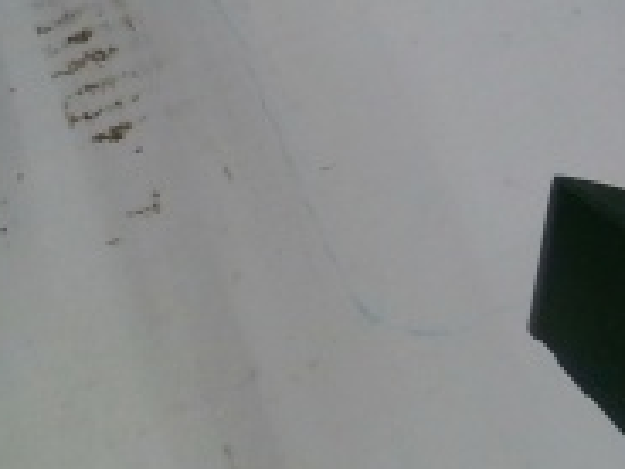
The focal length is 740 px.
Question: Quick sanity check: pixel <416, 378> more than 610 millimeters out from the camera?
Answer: no

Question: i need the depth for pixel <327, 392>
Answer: 276 millimeters

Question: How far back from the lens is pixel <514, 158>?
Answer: 318 millimeters

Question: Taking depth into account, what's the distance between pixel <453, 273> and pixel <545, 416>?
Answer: 60 millimeters

